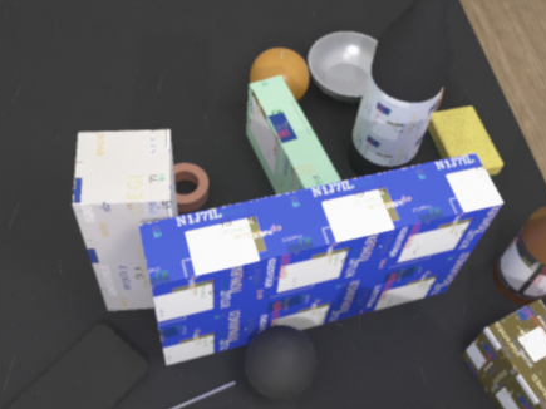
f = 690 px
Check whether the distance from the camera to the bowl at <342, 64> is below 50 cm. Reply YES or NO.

NO

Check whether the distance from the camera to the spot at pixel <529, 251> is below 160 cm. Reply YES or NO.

YES

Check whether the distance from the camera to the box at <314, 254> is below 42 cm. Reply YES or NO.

NO

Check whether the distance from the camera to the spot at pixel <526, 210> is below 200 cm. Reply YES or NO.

YES

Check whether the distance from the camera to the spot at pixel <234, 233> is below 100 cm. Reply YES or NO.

YES

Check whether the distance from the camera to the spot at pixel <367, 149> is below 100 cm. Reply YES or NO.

YES

